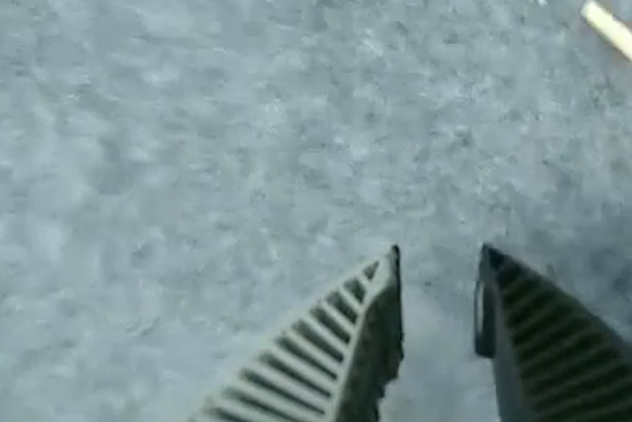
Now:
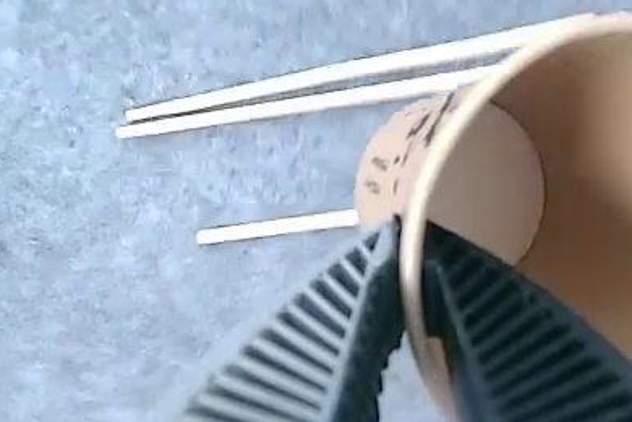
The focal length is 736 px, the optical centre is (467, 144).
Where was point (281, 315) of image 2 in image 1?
on the gripper
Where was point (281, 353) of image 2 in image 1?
on the gripper
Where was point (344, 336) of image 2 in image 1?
on the gripper
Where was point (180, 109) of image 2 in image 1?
out of view
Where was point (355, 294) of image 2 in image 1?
on the gripper
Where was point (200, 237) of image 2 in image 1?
out of view
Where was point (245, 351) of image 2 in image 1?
on the gripper
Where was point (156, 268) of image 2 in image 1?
out of view
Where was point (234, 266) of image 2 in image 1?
out of view
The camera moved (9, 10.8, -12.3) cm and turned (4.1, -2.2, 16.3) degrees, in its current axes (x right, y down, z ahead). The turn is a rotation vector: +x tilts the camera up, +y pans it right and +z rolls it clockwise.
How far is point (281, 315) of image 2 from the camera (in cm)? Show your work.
Same point in image 1: it moves with the camera, so can't triangulate
Depth ≈ 10.4 cm
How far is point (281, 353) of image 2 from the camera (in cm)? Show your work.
Same point in image 1: it moves with the camera, so can't triangulate
Depth ≈ 9.7 cm
